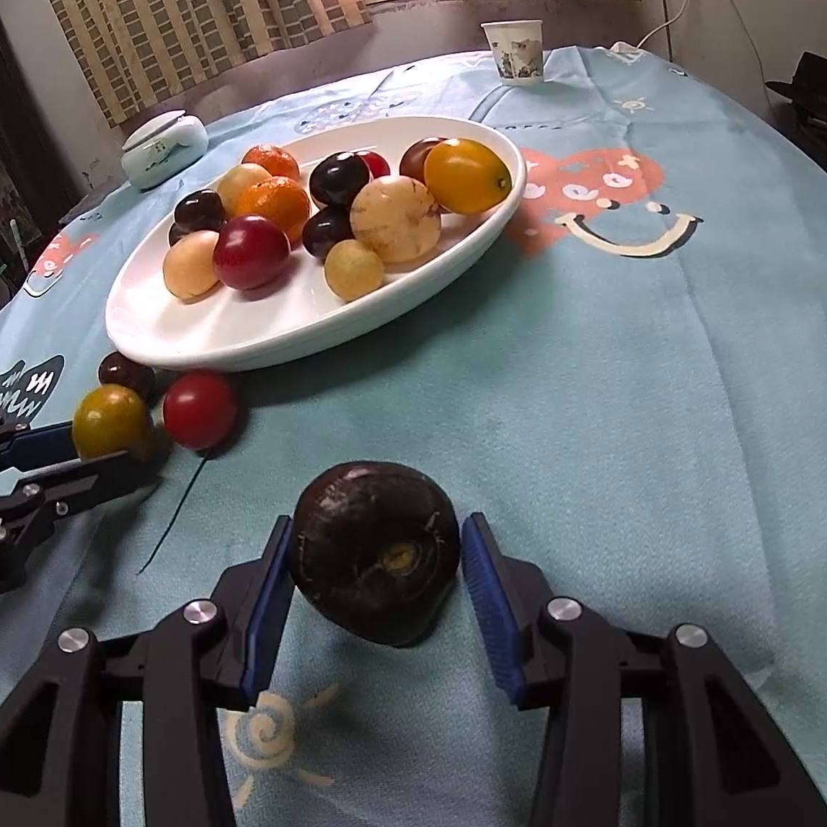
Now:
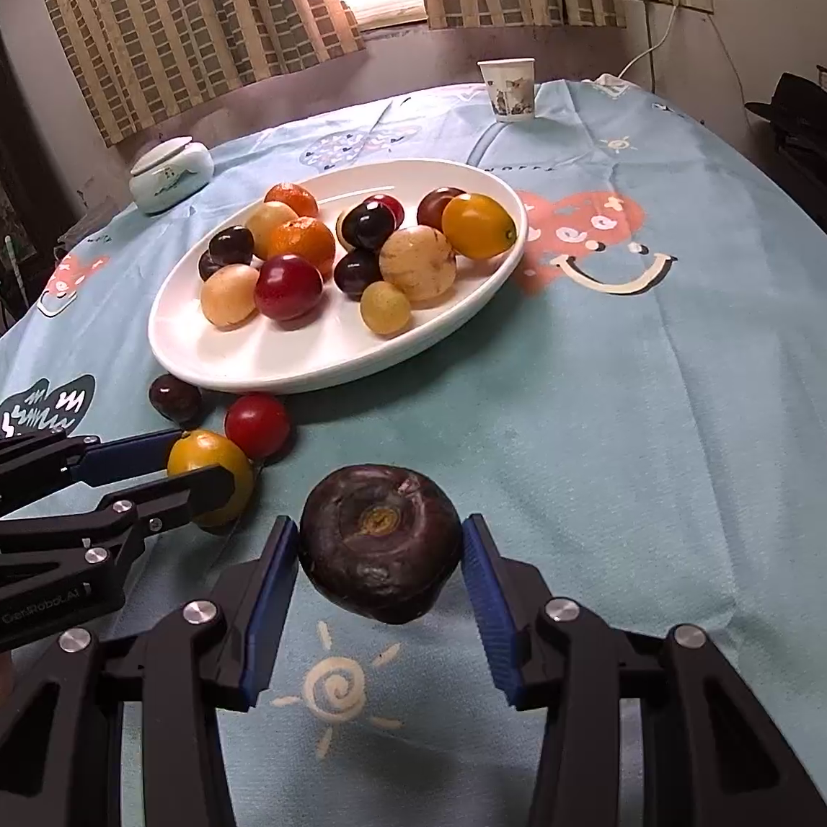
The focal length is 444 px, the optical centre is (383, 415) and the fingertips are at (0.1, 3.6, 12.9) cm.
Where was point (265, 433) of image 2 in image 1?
[206, 417]
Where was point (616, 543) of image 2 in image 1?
[624, 574]
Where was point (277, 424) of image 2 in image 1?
[222, 406]
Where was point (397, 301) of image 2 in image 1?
[365, 261]
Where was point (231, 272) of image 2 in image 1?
[194, 239]
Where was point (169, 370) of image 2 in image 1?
[118, 347]
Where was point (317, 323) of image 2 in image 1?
[282, 291]
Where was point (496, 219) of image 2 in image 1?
[485, 165]
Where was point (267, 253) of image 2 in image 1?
[232, 216]
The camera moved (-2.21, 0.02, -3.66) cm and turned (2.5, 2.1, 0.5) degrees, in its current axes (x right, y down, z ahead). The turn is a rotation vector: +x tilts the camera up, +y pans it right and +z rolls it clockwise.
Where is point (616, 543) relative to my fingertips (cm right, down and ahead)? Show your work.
Match in image 1: (624, 574)
Lens distortion: large, but it mostly cancels out here
With the camera's turn undone = (624, 574) rotated by (-2.5, -2.1, -0.5) degrees = (609, 591)
Parallax in y = 591 - 543 = 48 px
Pixels from centre = 591 - 415 = 176 px
Depth = (focal length * move down - pixels from centre * move ahead) / parallax = (444 * 0.02 - 176 * (-3.66)) / 48 = (8.88 - (-644.16)) / 48 = 653.04 / 48 = 13.6 cm
Right of the camera ≈ 8.2 cm
Down from the camera ≈ 4.5 cm
From the fingertips = (right, down, depth) - fingertips = (8.2, 4.5, 13.6) - (0.1, 3.6, 12.9) = (8.1, 0.9, 0.7) cm
Between the fingers? no
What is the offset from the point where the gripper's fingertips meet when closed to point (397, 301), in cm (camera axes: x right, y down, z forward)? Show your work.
Match in image 1: (365, 261)
Lens distortion: small
With the camera's turn undone = (365, 261) rotated by (-2.5, -2.1, -0.5) degrees = (348, 282)
Parallax in x = 348 - 397 = -49 px
Pixels from centre = 348 - 383 = -35 px
Depth = (focal length * move right - pixels from centre * move ahead) / parallax = (444 * (-2.21) - (-35) * (-3.66)) / (-49) = (-981.24 - 128.1) / (-49) = -1109.34 / (-49) = 22.6 cm
Right of the camera ≈ 0.7 cm
Down from the camera ≈ -6.0 cm
From the fingertips = (right, down, depth) - fingertips = (0.7, -6.0, 22.6) - (0.1, 3.6, 12.9) = (0.6, -9.6, 9.7) cm
Between the fingers? no
